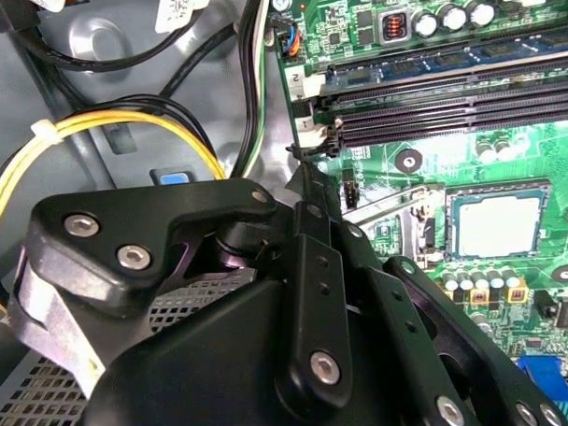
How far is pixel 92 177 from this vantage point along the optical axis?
0.644 feet

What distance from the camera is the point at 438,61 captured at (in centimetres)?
12.4

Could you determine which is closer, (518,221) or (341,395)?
(341,395)

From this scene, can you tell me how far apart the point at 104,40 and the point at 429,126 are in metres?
0.150

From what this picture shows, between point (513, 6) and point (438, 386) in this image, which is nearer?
point (438, 386)

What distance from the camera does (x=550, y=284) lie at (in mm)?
195

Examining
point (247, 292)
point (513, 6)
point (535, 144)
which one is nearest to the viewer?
point (247, 292)

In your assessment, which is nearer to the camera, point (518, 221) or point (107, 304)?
point (107, 304)

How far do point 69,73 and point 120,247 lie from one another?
14.6 cm

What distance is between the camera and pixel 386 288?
0.097 m

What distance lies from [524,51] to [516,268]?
4.72 inches

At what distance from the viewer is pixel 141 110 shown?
0.391 ft

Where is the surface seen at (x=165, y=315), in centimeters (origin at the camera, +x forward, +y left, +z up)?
(13.4, 4.3, -3.7)

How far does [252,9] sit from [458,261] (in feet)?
0.503

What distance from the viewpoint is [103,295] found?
6.7cm

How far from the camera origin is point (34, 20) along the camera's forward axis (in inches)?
4.04

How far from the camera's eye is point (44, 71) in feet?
0.562

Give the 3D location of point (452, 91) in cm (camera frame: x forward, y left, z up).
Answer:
(14.7, -6.8, 4.9)

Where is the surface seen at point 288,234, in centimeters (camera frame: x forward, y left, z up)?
(11.4, -0.1, -0.6)

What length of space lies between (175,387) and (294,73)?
12.9cm

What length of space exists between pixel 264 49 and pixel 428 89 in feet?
0.220

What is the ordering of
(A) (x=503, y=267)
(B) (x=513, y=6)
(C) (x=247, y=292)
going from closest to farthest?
(C) (x=247, y=292)
(B) (x=513, y=6)
(A) (x=503, y=267)

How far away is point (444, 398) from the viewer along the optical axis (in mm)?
69
